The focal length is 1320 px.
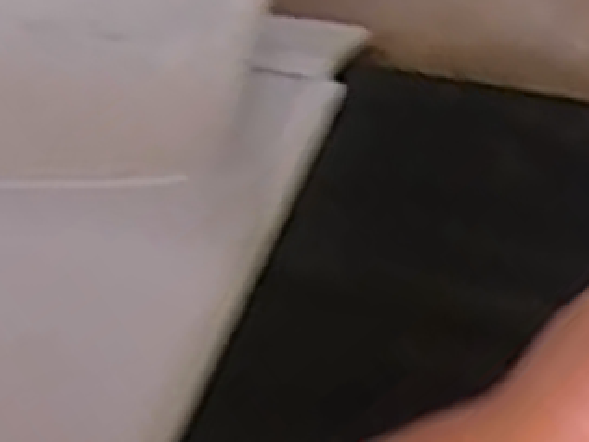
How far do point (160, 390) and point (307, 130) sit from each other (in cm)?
20.5

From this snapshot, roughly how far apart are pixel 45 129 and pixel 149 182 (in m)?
0.095

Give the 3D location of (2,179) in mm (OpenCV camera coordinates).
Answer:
(-196, -30, 927)

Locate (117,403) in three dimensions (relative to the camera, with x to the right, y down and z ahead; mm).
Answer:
(-107, 111, 846)

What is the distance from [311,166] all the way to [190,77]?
0.122 metres

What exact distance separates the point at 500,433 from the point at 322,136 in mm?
554

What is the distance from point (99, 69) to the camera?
3.195ft

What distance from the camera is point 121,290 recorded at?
0.873 m

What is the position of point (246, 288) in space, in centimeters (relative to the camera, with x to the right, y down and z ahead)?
(-3.0, 4.2, 84.7)

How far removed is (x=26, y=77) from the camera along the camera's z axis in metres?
0.977

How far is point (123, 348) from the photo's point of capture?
0.858m

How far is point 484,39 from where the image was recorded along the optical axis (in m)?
1.044

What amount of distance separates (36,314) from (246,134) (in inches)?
7.11

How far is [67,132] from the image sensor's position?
3.096ft

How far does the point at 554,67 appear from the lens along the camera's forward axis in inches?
40.24

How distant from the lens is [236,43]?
0.969 metres

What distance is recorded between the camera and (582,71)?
1.015 metres
